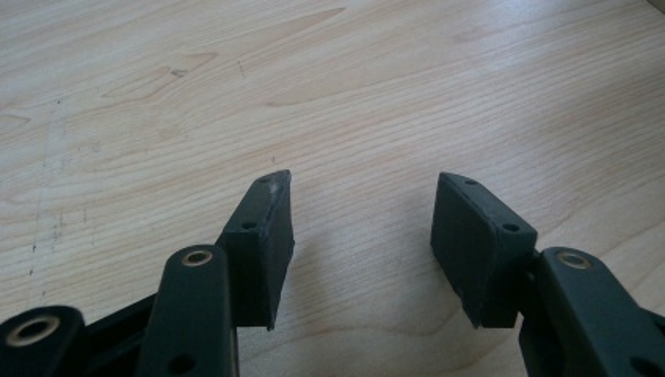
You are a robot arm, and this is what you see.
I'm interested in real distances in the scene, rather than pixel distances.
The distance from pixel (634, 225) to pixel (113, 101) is 8.7 inches.
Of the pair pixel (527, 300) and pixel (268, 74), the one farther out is pixel (268, 74).
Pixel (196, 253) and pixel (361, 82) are 4.3 inches apart.
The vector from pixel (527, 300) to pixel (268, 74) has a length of 5.6 inches.
